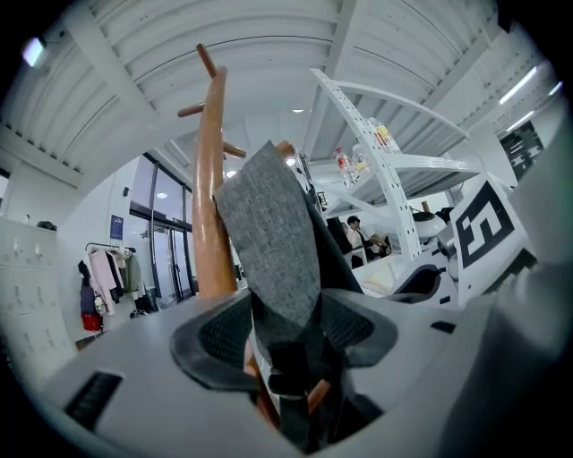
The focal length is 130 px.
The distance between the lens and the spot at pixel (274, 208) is 9.1 centimeters.
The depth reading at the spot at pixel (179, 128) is 99.2 centimeters.
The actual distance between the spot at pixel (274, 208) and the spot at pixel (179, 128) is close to 173.3 centimeters.
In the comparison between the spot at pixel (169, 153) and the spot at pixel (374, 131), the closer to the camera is the spot at pixel (374, 131).
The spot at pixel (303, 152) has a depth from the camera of 91.1 centimeters.
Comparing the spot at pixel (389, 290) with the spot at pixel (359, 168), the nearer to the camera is the spot at pixel (389, 290).
